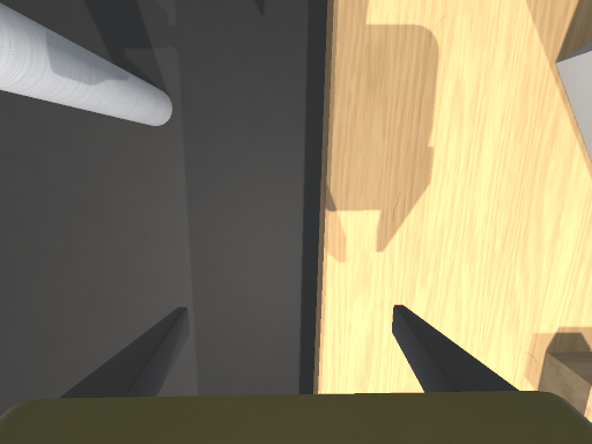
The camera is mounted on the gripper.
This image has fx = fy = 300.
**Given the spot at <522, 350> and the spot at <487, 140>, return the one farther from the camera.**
The spot at <522, 350> is the farther one.

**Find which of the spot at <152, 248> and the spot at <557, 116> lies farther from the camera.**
The spot at <152, 248> is the farther one.

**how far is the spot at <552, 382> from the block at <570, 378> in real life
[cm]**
~1.5 cm

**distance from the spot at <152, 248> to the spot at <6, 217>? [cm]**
roughly 37.7 cm

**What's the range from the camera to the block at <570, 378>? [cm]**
Depth: 17.8 cm.

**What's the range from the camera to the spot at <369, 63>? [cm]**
Close to 15.5 cm.

